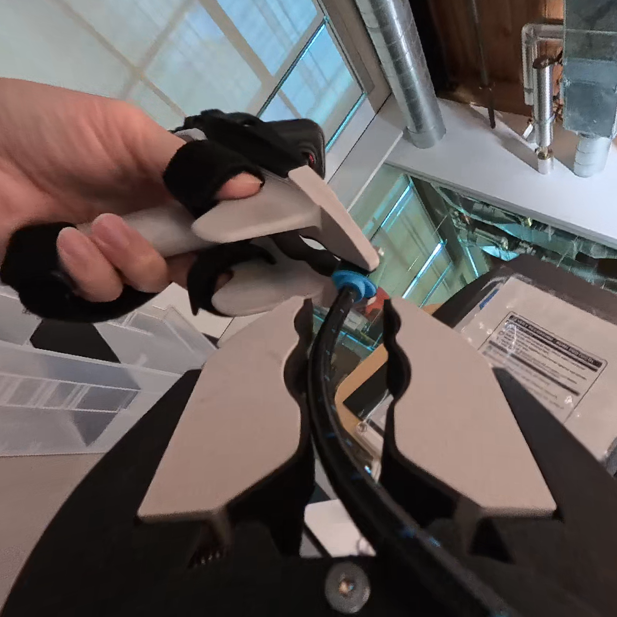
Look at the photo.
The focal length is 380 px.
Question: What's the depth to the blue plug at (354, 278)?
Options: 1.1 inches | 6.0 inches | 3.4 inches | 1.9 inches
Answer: 6.0 inches

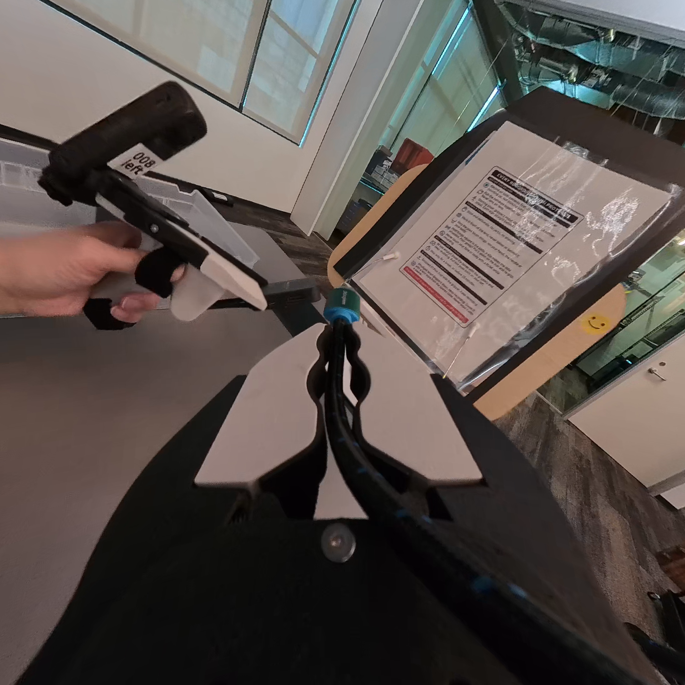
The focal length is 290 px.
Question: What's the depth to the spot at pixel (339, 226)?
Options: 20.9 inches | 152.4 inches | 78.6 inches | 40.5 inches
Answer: 152.4 inches

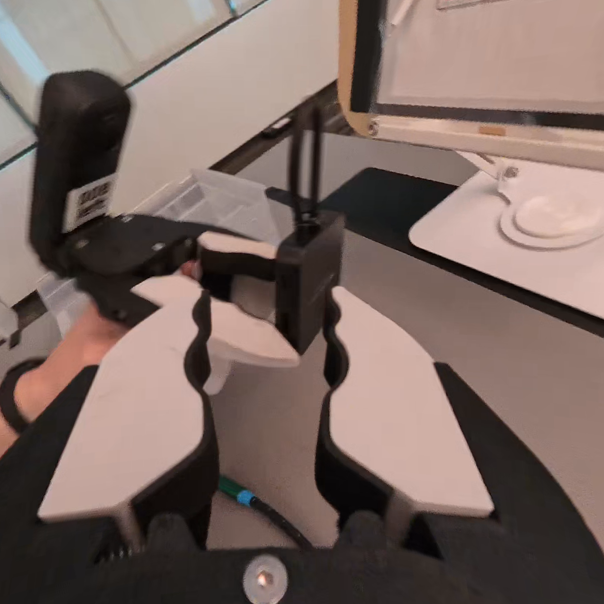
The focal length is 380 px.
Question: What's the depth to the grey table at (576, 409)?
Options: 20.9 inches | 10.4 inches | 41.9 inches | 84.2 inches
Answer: 10.4 inches

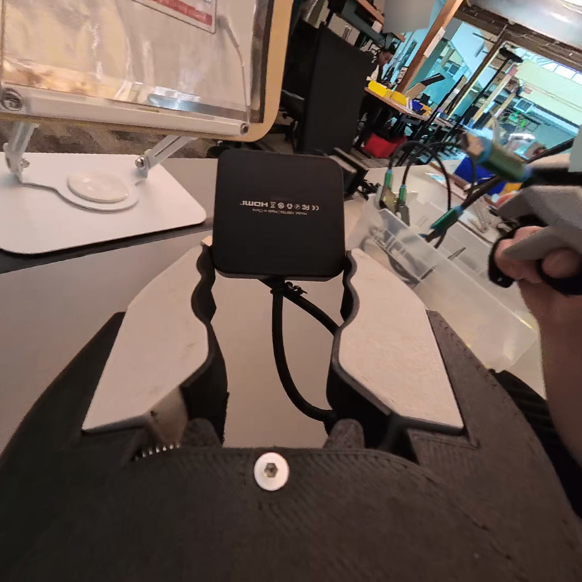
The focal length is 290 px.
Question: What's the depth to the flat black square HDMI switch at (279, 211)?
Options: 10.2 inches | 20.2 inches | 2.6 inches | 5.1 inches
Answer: 5.1 inches

